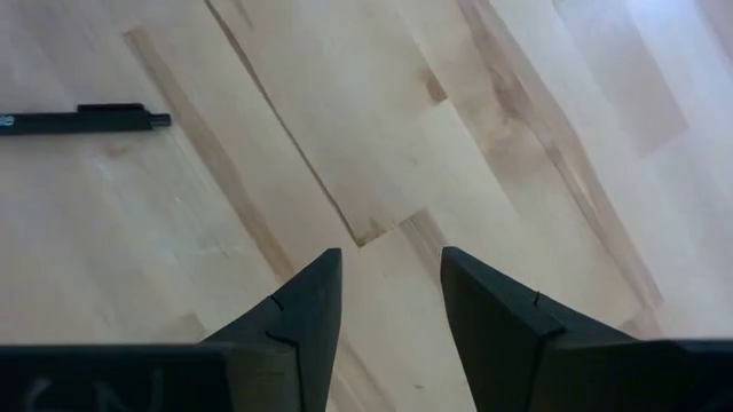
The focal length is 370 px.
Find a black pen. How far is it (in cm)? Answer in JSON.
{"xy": [95, 118], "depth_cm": 18.1}
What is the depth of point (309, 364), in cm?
6.5
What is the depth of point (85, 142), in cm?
18.5
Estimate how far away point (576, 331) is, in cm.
6.2
